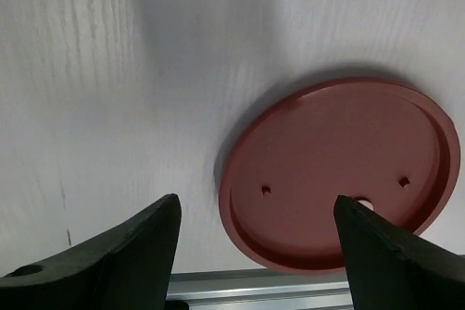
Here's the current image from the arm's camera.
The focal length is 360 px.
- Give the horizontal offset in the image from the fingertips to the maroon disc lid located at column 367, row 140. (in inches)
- 2.3 inches to the right
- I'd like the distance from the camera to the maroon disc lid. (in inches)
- 7.9 inches
